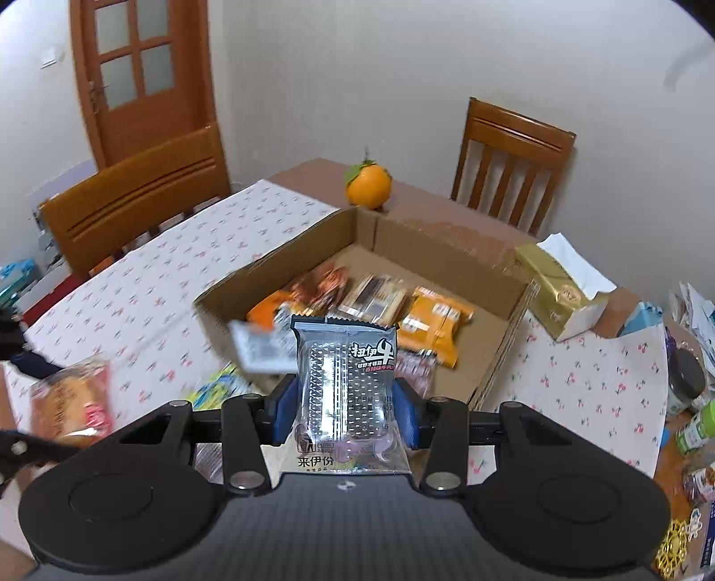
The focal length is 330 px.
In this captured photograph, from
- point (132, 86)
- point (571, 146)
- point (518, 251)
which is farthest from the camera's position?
point (132, 86)

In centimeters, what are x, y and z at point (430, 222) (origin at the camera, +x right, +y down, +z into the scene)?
(14.7, -14.5, 55.4)

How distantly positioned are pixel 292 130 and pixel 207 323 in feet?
5.29

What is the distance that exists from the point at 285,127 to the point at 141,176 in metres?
1.30

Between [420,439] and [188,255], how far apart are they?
0.48 m

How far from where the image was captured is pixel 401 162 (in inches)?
52.25

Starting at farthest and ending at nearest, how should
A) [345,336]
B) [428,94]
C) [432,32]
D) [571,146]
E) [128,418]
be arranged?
[428,94]
[432,32]
[571,146]
[128,418]
[345,336]

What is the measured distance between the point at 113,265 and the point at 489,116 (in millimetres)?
1156

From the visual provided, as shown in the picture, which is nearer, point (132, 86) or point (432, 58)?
point (432, 58)

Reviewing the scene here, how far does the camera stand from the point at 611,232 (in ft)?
2.98

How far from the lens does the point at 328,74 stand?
1247mm

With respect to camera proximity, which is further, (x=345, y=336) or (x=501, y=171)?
(x=501, y=171)

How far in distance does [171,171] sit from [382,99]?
1.00 m

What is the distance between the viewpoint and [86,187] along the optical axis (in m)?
0.43

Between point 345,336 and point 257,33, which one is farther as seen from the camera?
point 257,33

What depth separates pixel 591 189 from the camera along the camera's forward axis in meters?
0.88

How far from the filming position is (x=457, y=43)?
86.5 cm

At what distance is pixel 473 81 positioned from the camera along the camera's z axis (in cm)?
92.9

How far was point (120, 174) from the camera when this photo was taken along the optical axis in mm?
478

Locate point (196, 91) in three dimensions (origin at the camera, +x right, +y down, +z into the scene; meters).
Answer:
(-0.920, -1.321, 1.581)

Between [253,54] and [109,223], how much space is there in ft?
5.02

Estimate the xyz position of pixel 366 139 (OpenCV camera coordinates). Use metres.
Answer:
(0.093, -0.746, 1.356)

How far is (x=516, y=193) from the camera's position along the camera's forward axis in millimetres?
1048
